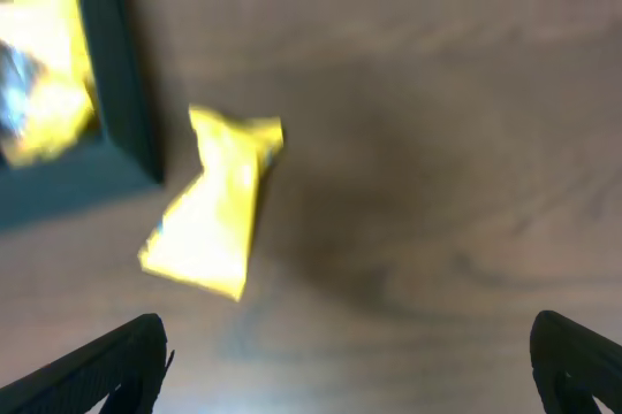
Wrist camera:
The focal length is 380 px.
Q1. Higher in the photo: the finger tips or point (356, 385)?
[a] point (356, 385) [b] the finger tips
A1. b

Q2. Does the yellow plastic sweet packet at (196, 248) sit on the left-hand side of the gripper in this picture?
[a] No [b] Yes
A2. b

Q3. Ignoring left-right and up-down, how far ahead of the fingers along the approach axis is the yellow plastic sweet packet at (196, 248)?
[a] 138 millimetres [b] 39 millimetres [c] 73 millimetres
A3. a

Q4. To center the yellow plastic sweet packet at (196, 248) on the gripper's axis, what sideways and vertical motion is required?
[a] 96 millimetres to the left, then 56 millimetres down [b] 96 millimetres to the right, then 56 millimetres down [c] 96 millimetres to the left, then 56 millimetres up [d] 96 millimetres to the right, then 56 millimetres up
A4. a

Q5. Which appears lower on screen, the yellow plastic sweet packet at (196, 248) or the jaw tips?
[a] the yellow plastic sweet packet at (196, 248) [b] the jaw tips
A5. b

